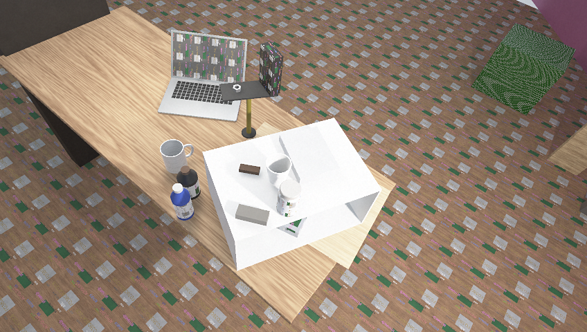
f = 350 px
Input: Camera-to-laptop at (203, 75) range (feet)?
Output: 5.2
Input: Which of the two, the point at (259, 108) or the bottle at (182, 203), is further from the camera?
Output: point at (259, 108)
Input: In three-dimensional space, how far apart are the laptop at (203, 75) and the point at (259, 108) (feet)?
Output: 1.0
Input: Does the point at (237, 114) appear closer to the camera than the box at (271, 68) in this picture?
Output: no
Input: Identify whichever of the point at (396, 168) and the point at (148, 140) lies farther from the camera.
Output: point at (396, 168)
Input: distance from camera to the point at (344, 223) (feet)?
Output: 4.1
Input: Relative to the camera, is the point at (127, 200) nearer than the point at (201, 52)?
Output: no
